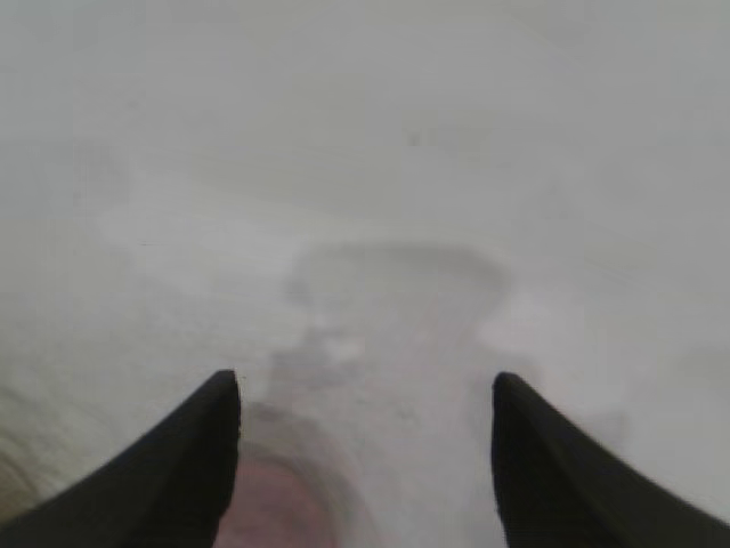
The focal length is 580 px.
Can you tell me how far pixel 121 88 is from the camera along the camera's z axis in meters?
0.24

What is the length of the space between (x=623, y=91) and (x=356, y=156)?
10.4cm

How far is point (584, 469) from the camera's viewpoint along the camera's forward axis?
8.5cm

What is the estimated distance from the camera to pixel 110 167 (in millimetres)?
237

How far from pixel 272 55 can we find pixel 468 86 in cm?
8.0

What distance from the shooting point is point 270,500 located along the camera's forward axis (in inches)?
8.51

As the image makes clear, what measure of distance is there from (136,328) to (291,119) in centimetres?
10.2

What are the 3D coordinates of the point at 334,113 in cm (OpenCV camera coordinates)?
(-1.3, -5.9, 23.2)

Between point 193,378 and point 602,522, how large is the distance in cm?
18.3

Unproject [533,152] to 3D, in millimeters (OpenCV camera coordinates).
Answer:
(62, -41, 222)

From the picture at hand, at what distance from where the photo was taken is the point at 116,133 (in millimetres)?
239

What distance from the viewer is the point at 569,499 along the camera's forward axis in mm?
82

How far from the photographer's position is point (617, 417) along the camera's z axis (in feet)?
0.69

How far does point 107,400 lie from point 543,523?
0.616 feet

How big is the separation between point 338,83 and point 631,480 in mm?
188

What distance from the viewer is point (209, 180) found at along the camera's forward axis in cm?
23.4

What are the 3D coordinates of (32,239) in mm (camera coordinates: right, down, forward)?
(-134, -9, 236)

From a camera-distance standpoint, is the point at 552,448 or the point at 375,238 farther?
the point at 375,238

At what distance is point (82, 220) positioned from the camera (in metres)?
0.24

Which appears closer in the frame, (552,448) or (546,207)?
(552,448)

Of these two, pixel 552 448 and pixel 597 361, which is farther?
pixel 597 361
